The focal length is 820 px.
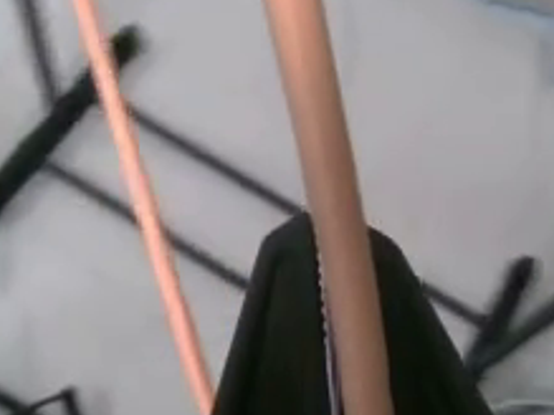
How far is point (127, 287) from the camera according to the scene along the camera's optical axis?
1181 mm

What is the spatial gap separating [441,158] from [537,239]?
19.8cm

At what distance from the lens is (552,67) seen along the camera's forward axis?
1.439 m

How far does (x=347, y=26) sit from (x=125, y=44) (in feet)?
1.244

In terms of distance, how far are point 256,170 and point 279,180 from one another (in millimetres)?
39

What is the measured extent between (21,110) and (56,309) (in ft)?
1.112

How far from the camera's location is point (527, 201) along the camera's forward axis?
1.325 metres

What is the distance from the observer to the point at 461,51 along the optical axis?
4.722 ft

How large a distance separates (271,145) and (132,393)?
1.472 feet

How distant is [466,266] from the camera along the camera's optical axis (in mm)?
1262

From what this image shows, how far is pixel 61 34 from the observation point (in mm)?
1355

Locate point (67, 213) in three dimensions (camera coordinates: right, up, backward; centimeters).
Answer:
(-31.5, -0.9, -122.0)

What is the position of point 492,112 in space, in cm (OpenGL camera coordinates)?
(35.6, 15.7, -139.2)

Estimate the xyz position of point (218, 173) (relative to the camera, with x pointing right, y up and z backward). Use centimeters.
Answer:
(-9.2, 5.3, -127.6)

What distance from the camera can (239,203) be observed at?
1259mm

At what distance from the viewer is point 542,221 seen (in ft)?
4.305

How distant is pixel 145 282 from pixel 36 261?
16.3 cm

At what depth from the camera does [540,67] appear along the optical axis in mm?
1445
